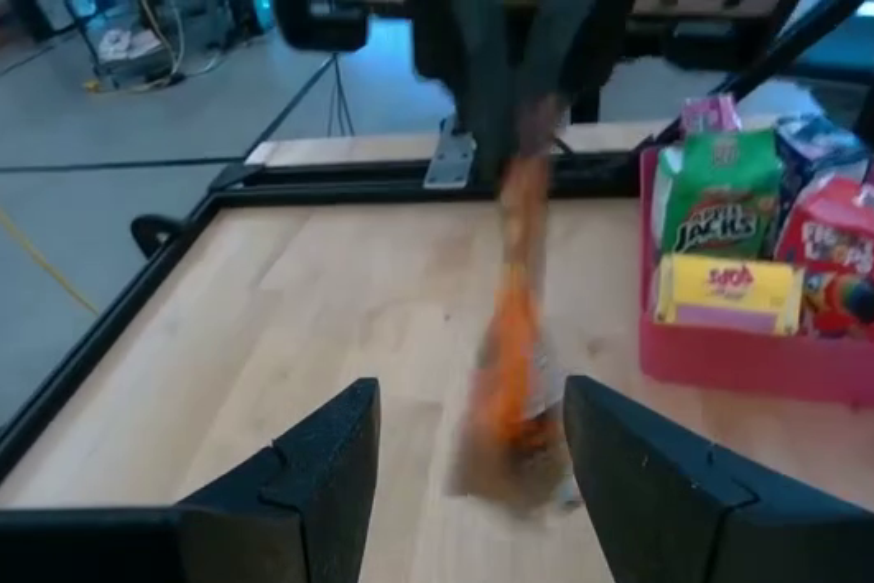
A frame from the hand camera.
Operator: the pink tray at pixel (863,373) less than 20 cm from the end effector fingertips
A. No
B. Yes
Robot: A
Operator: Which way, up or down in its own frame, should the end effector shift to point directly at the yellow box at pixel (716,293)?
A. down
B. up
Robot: A
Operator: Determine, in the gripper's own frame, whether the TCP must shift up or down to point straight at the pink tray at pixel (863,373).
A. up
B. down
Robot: B
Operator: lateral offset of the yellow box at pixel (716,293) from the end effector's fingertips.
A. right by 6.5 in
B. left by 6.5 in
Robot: A
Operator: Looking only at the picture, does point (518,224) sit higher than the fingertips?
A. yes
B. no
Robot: A
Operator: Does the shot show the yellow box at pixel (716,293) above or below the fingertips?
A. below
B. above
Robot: B
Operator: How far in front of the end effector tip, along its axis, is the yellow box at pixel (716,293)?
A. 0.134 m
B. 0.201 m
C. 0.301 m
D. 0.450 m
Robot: B
